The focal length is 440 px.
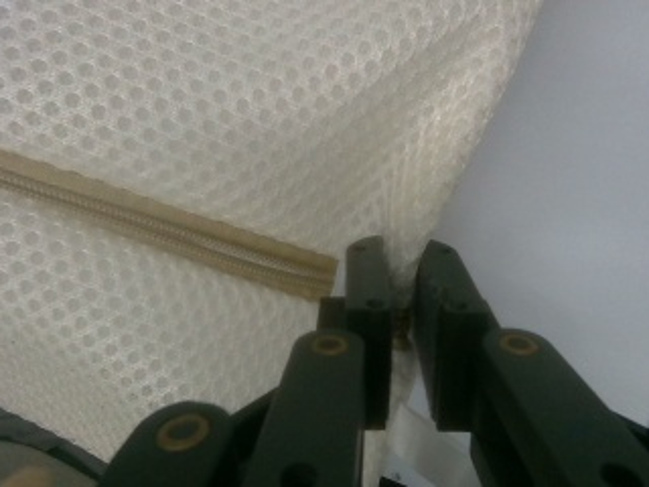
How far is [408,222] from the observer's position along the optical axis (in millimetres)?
96

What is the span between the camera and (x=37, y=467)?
27.1 cm

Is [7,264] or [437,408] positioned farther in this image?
[7,264]

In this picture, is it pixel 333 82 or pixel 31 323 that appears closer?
pixel 333 82

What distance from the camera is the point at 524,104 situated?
5.70 inches

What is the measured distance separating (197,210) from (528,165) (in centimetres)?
11.0

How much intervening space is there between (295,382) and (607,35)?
0.484 ft

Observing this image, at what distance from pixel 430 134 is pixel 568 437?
6.6cm

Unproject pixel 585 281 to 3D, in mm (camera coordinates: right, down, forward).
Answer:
(94, 14, 153)

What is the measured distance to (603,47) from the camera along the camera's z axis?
13.5 cm

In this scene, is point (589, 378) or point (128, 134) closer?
point (128, 134)

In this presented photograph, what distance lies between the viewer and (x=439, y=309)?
0.244 ft

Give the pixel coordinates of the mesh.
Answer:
(232, 100)

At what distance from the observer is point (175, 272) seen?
0.126 metres

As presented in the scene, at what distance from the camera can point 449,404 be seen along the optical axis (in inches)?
2.91

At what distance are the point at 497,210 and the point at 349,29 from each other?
0.083 m

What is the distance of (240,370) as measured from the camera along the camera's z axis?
0.131 meters

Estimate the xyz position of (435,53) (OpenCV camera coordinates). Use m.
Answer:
(0.025, -0.043, 0.097)
